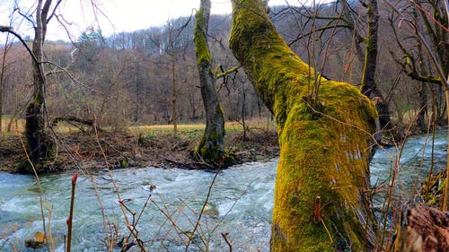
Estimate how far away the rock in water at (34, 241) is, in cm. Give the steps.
Edge pixels: (26, 247), (44, 233)
Real size ≈ 30.7 cm
Apparent size = √((44 - 26)² + (247 - 233)²) = 23 px
Focal length ≈ 310 px
Distance = focal length · real size / apparent size = 310 · 30.7 / 23 = 413.8 cm
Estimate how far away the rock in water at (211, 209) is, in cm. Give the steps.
Edge pixels: (203, 212), (218, 212)
Real size ≈ 28.2 cm
Apparent size = 218 - 203 = 15 px
Distance = focal length · real size / apparent size = 310 · 28.2 / 15 = 582.8 cm
